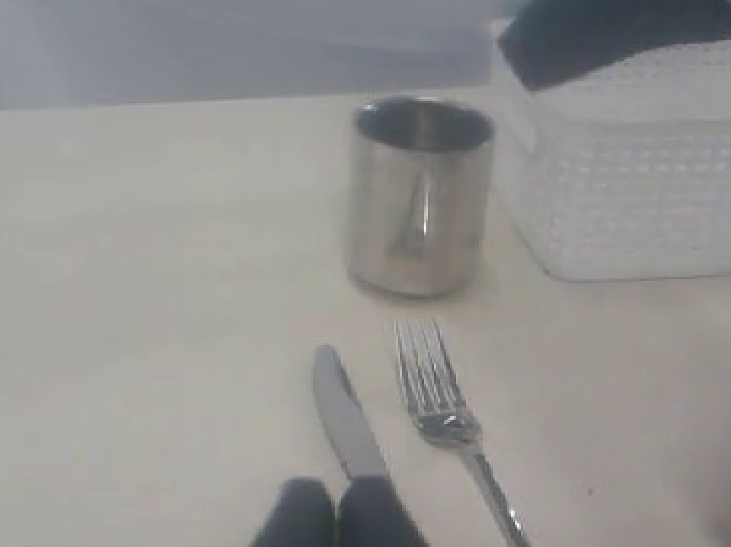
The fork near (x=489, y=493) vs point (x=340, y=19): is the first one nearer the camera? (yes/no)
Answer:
Yes.
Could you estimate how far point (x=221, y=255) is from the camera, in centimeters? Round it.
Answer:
51 cm.
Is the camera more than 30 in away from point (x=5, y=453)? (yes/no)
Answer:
No.
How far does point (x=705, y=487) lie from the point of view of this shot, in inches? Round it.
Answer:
15 in.
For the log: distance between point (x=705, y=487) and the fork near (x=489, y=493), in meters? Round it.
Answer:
0.08 m.
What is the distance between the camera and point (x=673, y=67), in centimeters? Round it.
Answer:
61 cm.
